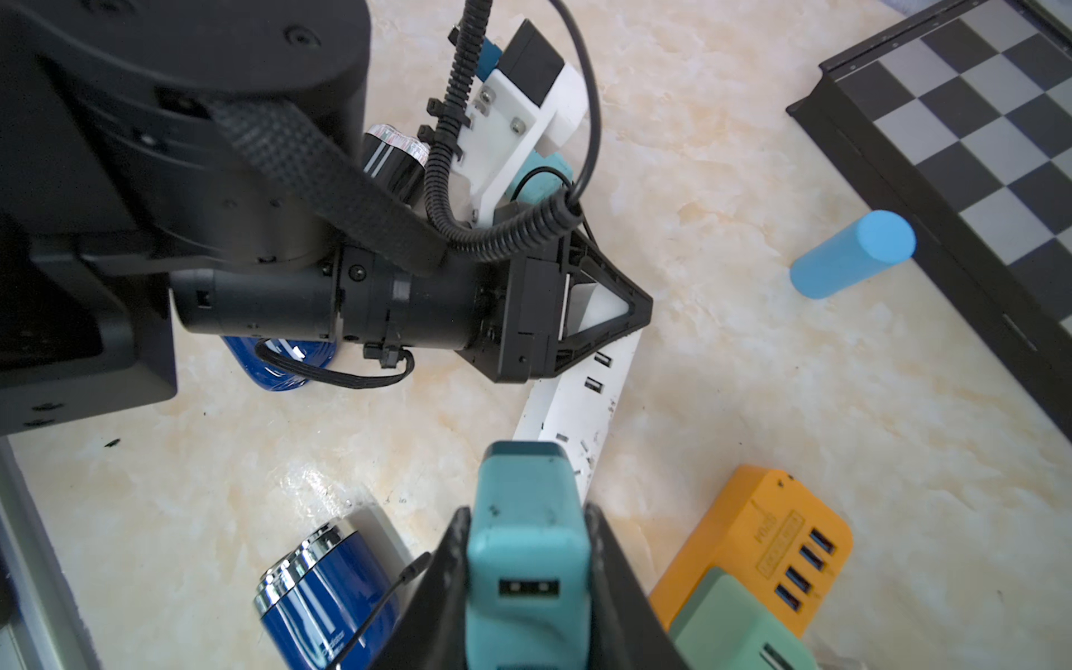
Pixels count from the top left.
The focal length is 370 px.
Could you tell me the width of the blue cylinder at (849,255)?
roughly 3.1cm
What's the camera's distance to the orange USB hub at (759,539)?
roughly 18.9cm
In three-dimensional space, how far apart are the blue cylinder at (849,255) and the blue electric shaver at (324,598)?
roughly 32.9cm
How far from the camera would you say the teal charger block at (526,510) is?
roughly 8.0cm
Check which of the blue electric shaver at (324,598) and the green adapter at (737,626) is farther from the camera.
the blue electric shaver
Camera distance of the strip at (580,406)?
roughly 21.4cm
